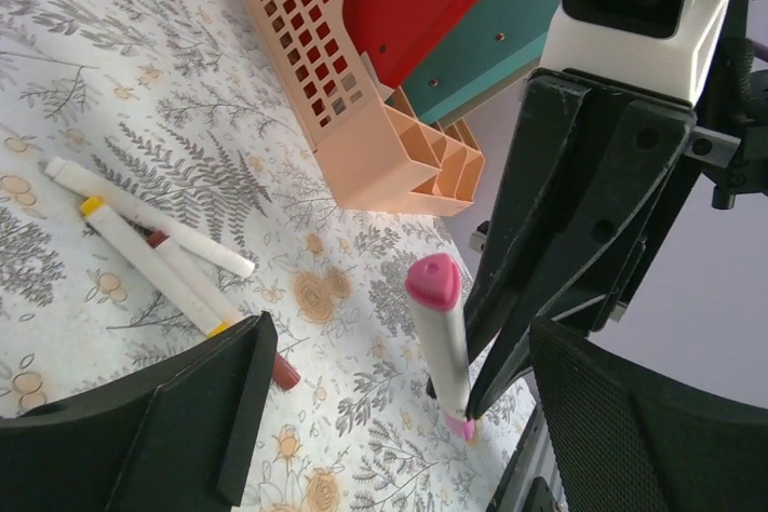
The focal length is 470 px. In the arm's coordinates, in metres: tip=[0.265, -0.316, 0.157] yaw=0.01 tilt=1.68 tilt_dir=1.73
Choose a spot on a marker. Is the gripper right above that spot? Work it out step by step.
Marker: at (67, 173)
Spot straight below the gripper: (139, 457)
Gap right in the picture ≈ -0.099 m
Gap up in the picture ≈ 0.103 m
Picture right, in the arm's axes = (cos(yaw), sin(yaw)) = (cos(0.01), sin(0.01)) = (1.000, 0.010)
Picture up, in the arm's axes = (-sin(yaw), cos(yaw)) = (-0.010, 1.000)
Move = gap right · picture right + gap up · picture up = -0.099 · (1.000, 0.010) + 0.103 · (-0.010, 1.000) = (-0.100, 0.102) m
Goal = tip + move = (0.265, -0.316) + (-0.100, 0.102) = (0.165, -0.214) m
Length of the move = √((-0.100)² + 0.102²) = 0.143 m
Lined up (within 0.02 m)? 0.143 ≥ 0.02, so no
